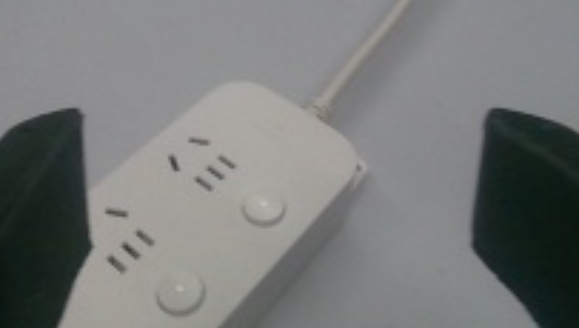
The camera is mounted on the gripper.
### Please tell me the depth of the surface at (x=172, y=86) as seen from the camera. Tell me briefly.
Close to 28.5 cm.

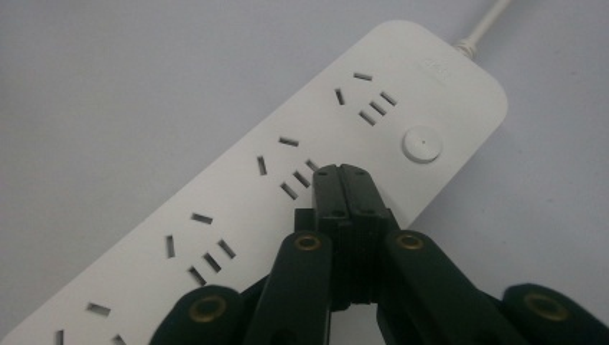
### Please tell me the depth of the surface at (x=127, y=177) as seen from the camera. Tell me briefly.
Close to 14.7 cm.

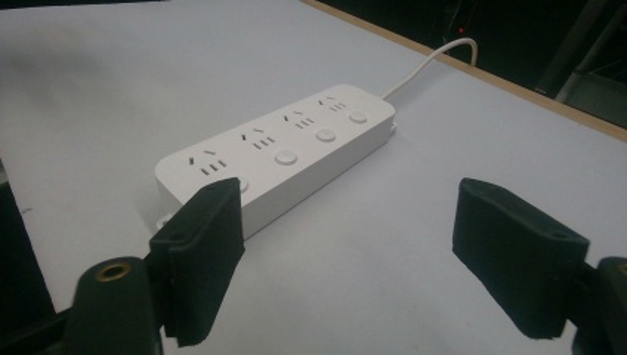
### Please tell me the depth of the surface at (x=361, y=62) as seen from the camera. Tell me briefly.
Close to 43.6 cm.

